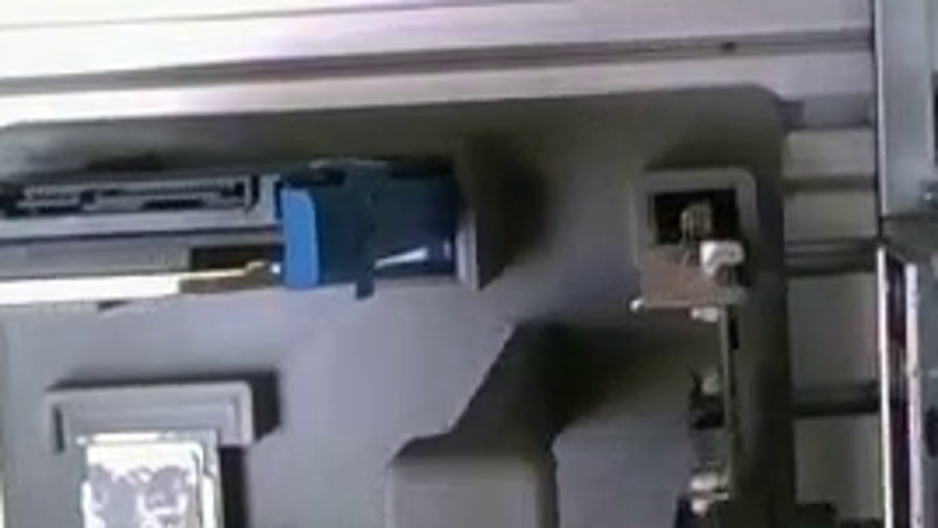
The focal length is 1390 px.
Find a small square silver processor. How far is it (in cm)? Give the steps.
Position in the image: (148, 484)
Opposite edges: (82, 505), (218, 497)
Apparent size = sqrt((218 - 82)^2 + (505 - 497)^2) = 136 px
True size ≈ 3.6 cm
Distance = focal length * true size / apparent size = 1390 * 3.6 / 136 = 36.8 cm
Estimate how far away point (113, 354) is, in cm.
37.2
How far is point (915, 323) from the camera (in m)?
0.324
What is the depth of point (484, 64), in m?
0.378
